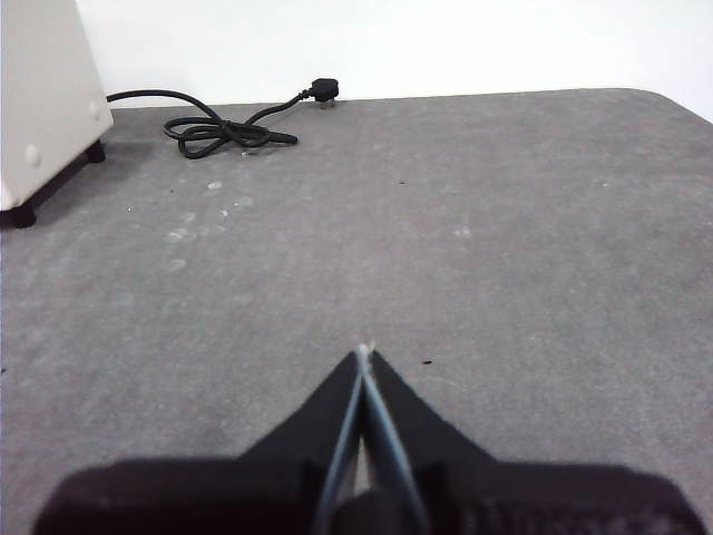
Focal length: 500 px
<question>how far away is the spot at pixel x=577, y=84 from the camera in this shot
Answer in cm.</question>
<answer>The z-distance from the camera to the spot at pixel x=577, y=84 is 71.8 centimetres.</answer>
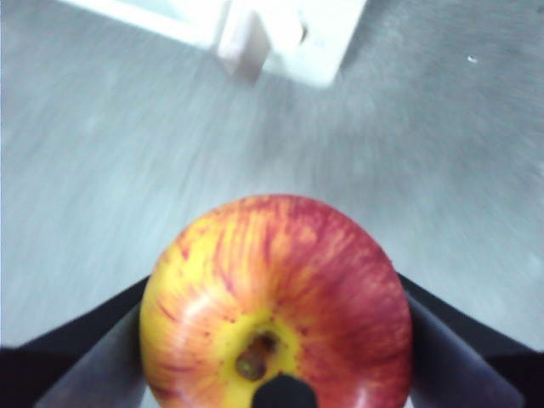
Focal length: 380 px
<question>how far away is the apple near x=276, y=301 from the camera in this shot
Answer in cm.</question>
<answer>The z-distance from the camera to the apple near x=276, y=301 is 8.3 centimetres.</answer>
